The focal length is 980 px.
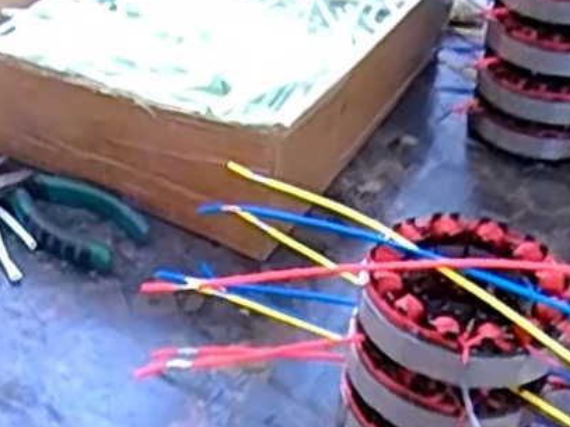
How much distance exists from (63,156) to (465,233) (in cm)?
25.8

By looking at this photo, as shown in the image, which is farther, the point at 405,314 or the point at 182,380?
the point at 182,380

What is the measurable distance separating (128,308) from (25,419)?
88mm

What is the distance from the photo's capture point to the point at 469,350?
0.379 metres

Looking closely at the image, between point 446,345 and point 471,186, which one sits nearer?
point 446,345

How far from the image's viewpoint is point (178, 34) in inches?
23.52

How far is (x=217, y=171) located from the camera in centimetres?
52.2

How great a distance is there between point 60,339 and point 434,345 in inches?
8.08

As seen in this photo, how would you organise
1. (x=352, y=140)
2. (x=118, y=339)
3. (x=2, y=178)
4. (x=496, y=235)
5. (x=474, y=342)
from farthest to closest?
(x=352, y=140) > (x=2, y=178) > (x=118, y=339) > (x=496, y=235) > (x=474, y=342)

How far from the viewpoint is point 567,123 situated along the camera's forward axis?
0.637 meters

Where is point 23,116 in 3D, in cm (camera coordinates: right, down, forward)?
(-16.1, -5.9, 59.3)

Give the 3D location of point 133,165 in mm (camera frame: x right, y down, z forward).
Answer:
(-86, -27, 552)

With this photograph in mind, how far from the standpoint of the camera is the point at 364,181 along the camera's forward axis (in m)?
0.631

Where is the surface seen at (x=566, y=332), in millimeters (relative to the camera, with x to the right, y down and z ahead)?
(111, 47, 395)

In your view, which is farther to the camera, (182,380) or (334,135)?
(334,135)

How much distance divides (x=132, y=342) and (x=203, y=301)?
0.045 metres

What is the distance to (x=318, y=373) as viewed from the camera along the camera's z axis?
19.47 inches

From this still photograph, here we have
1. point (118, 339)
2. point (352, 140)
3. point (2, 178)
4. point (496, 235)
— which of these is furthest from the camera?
point (352, 140)

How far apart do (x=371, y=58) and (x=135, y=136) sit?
15.3 centimetres

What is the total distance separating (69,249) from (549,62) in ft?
1.040

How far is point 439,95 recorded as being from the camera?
720mm

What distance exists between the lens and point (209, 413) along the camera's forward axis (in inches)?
18.51

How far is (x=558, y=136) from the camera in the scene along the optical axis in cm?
64.8
